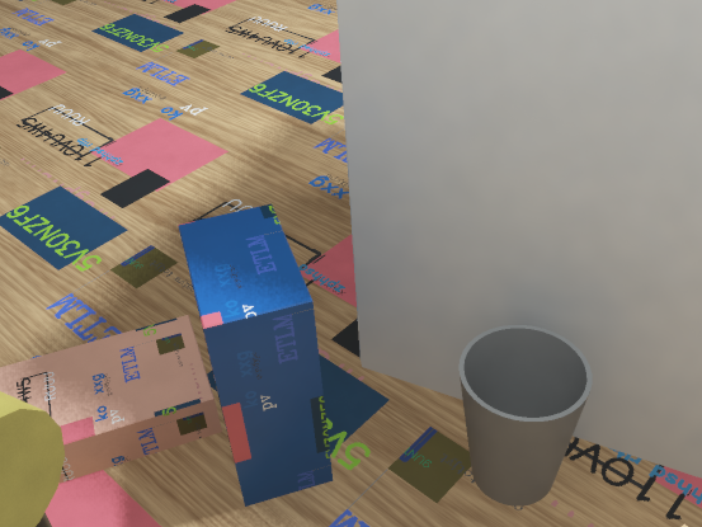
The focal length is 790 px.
Prompt: In this picture, how far from the camera is the cup at (527,389)? A rough figure will do. Answer in a sentence.
Response: Seen from the camera, the cup at (527,389) lies at a depth of 21 in.

Prompt: Next, the distance between the box at (260,351) and the cup at (527,389). A rough figure will do. Answer in a sentence.
Response: The straight-line distance between the box at (260,351) and the cup at (527,389) is 7 in.

Prompt: Which is nearer to us in this shot, pixel (69,461) or the box at (260,351)? Answer in a sentence.
Response: Comparing pixel (69,461) with the box at (260,351), the nearer to the camera is the box at (260,351).

Prompt: From this vantage point, how far off is pixel (32,441)? A rough figure will do. Tell me briefly.
Response: Pixel (32,441) sits 13 in from the camera.

Prompt: Using depth, how far is pixel (428,521) from pixel (32,441)? A rough figure will do. Tell me briefly.
Response: The distance separating pixel (428,521) and pixel (32,441) is roughly 11 in.

Prompt: Tell me the distance between the camera and pixel (210,431). A rough figure will do. Answer in a sentence.
Response: Relative to the camera, pixel (210,431) sits at a depth of 22 in.

